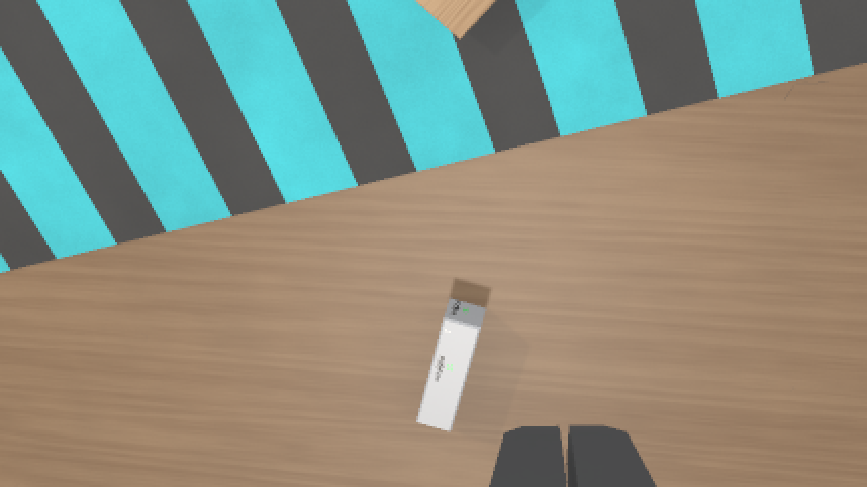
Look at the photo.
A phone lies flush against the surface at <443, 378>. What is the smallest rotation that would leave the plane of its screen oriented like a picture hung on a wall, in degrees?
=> about 90 deg
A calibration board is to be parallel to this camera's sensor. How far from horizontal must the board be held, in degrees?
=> about 34 deg
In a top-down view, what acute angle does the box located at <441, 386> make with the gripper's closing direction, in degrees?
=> about 77 deg
